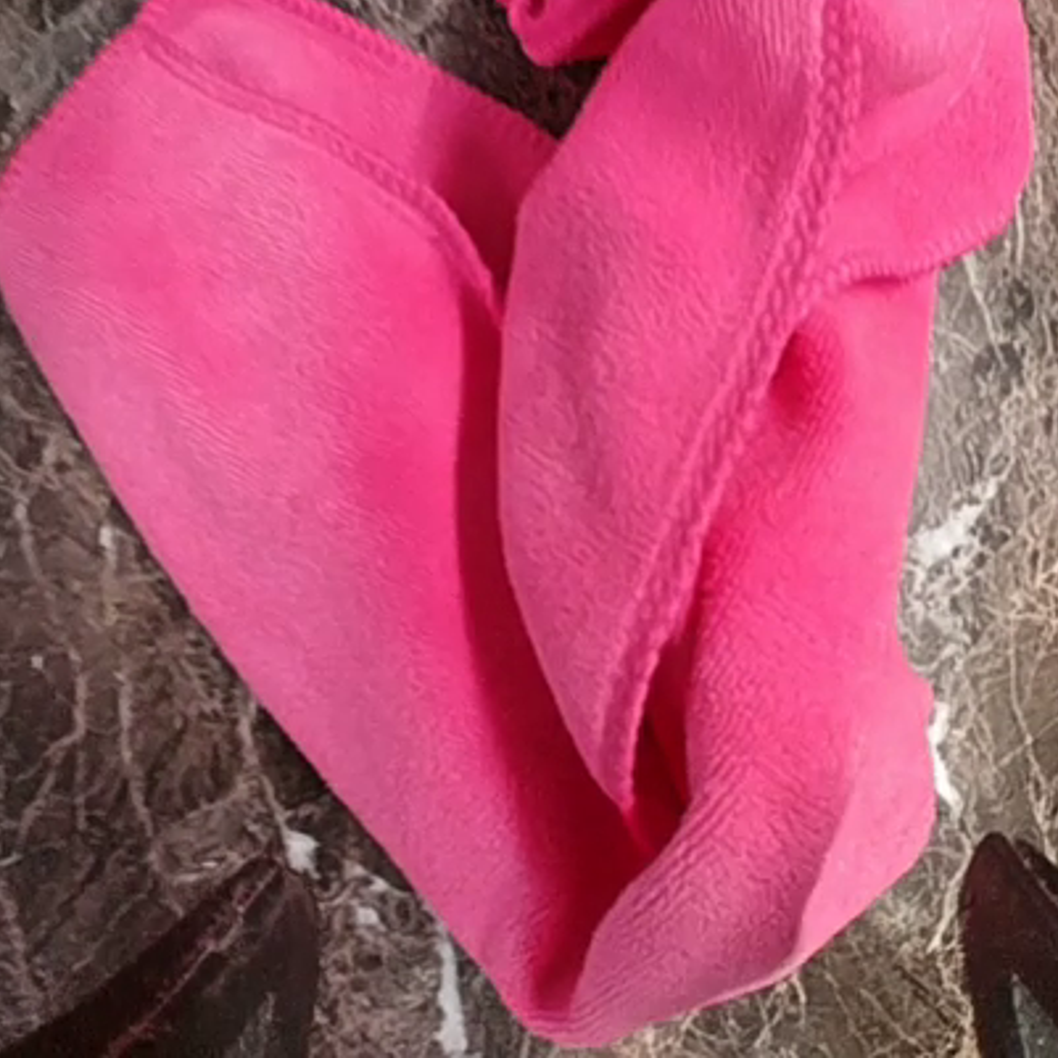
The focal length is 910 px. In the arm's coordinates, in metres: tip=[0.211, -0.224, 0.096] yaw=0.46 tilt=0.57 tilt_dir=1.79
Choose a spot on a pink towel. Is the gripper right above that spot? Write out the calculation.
Pink towel: at (513, 436)
Spot straight below the gripper: (608, 826)
Gap right in the picture ≈ -0.013 m
Gap up in the picture ≈ 0.059 m
Picture right, in the arm's axes = (cos(yaw), sin(yaw)) = (cos(0.46), sin(0.46)) = (0.896, 0.444)
Picture up, in the arm's axes = (-sin(yaw), cos(yaw)) = (-0.444, 0.896)
Move = gap right × picture right + gap up × picture up = -0.013 × (0.896, 0.444) + 0.059 × (-0.444, 0.896) = (-0.038, 0.047) m
Target = tip + move = (0.211, -0.224) + (-0.038, 0.047) = (0.173, -0.177) m
Distance to move = √((-0.038)² + 0.047²) = 0.060 m
Lined up (within 0.02 m)? 0.060 ≥ 0.02, so no
